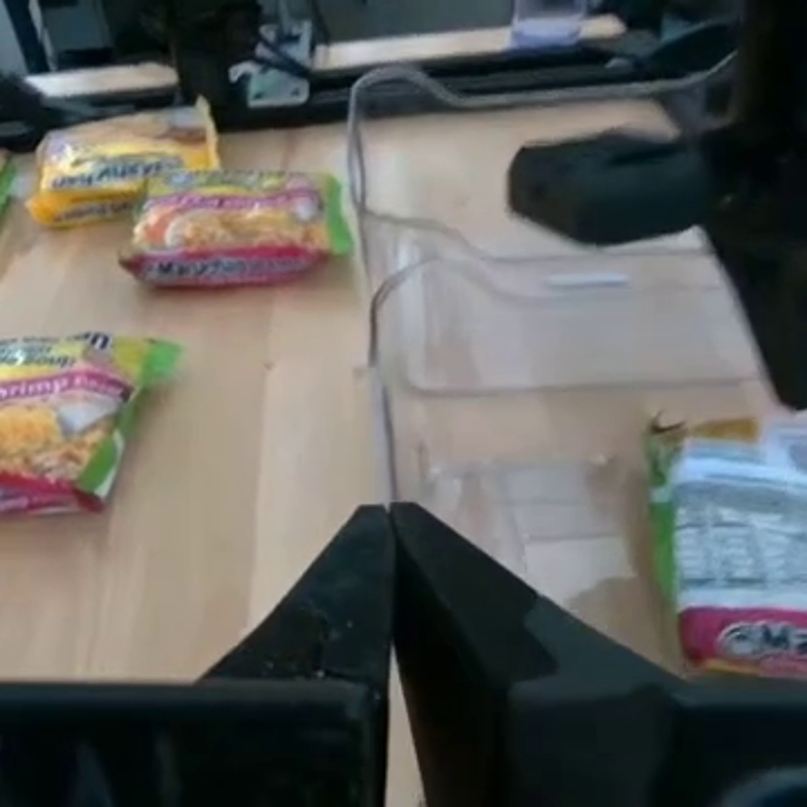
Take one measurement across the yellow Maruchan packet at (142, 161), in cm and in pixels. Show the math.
True size ≈ 13.3 cm
Edges: (36, 183), (216, 147)
Size in the image = √((216 - 36)² + (183 - 147)²) = 184 px
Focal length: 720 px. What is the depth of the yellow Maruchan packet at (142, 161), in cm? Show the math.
Distance = focal length · true size / size in the image = 720 · 13.3 / 184 = 52.0 cm
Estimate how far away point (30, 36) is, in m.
2.443
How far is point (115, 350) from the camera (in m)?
0.378
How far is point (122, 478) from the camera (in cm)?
35.0
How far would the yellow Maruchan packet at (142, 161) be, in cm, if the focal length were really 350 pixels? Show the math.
Distance = focal length · true size / size in the image = 350 · 13.3 / 184 = 25.3 cm
